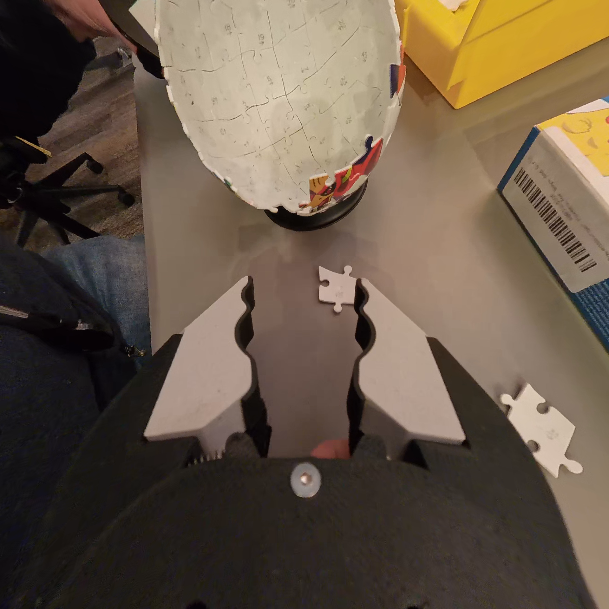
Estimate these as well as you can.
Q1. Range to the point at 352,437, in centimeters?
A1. It's 15.2 centimeters away.

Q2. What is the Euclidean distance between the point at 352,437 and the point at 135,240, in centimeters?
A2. About 32.8 centimeters, straight-line.

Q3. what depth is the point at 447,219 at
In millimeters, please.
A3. Roughly 178 millimeters.

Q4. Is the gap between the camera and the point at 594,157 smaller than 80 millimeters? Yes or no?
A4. no

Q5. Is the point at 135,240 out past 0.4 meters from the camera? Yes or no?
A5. no

